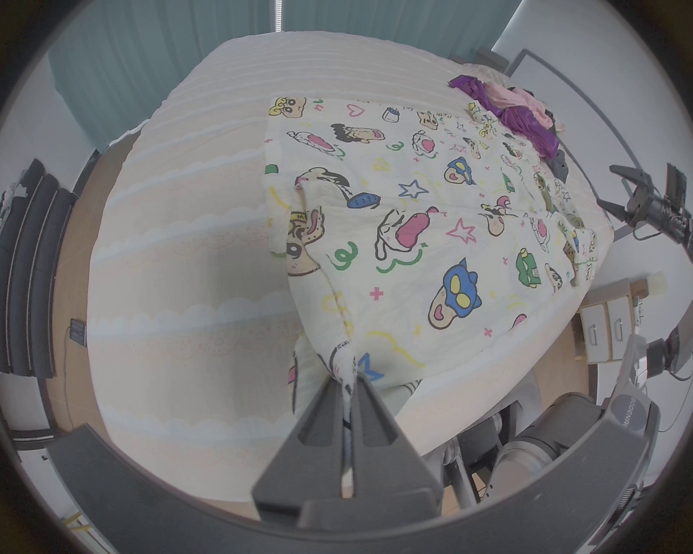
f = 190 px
Operator: What's the distance from my viewpoint to the spot at (243, 311)? In inches, please.
Robot: 4.5
Operator: How far does the spot at (246, 180) lie from the point of view of this shot? In inches, please.
Robot: 5.7
Operator: Note to self: check how much farther the spot at (407, 125) is from the camera than the spot at (482, 368). In inches, please.
Robot: 3.3
Operator: Give me the depth of the spot at (454, 167). In inches, please.
Robot: 7.3
Operator: In this picture, how far from the camera is the spot at (459, 276)? In inches, please.
Robot: 4.7
Operator: Please tell me the depth of the spot at (463, 319) as seen from the camera. In inches, please.
Robot: 4.4
Operator: what's the real distance the spot at (454, 167) to the spot at (459, 276)
In inches, please.
Robot: 6.1
